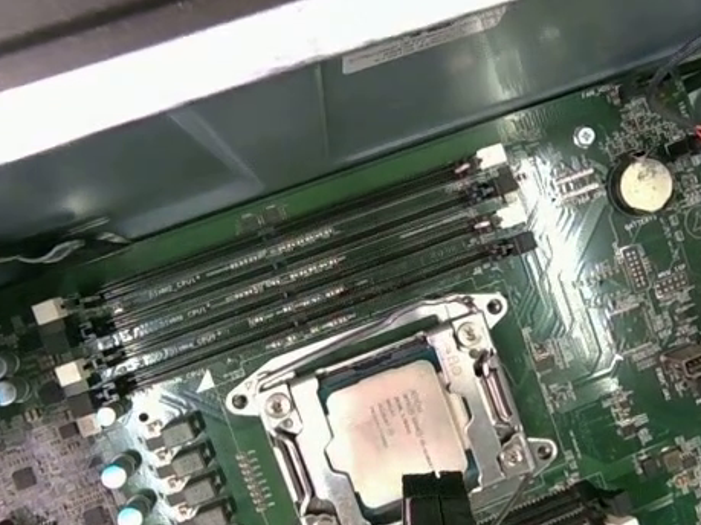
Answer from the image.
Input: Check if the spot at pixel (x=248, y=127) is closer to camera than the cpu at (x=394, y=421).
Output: Yes
